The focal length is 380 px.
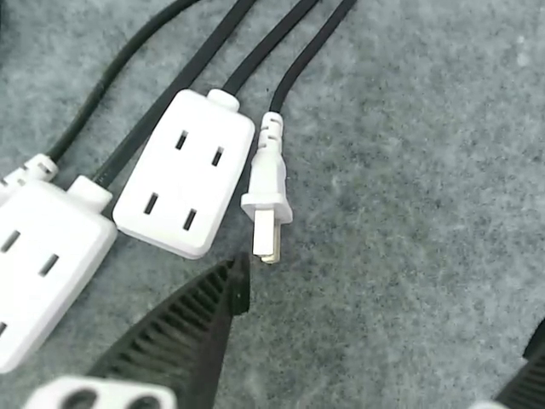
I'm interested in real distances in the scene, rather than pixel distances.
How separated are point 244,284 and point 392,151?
0.08 meters

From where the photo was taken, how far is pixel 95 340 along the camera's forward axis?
0.12 metres

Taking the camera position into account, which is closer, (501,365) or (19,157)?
(19,157)

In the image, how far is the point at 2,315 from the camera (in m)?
0.10

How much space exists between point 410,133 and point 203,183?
0.295ft

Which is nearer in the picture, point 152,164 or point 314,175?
point 152,164

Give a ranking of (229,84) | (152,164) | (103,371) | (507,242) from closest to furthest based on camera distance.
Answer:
(103,371), (152,164), (229,84), (507,242)

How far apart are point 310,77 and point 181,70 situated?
4.9cm

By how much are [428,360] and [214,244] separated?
9.3 cm

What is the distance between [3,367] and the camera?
10.0 centimetres

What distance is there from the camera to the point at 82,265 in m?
0.11

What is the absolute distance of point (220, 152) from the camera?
0.401ft

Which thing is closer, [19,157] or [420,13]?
[19,157]

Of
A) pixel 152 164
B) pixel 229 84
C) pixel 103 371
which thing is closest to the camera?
pixel 103 371

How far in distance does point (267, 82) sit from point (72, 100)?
6.9cm

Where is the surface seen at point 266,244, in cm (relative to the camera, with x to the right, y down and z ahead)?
(-0.4, 1.2, 12.1)

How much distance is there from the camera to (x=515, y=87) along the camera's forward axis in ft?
0.56

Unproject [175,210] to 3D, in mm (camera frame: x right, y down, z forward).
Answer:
(-31, 2, 114)

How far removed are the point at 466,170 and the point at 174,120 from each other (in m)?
0.12

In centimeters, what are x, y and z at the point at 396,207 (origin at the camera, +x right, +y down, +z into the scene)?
(4.6, 0.1, 15.2)

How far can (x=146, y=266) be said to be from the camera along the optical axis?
131 millimetres

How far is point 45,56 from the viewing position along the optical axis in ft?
0.43

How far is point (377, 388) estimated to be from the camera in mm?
142
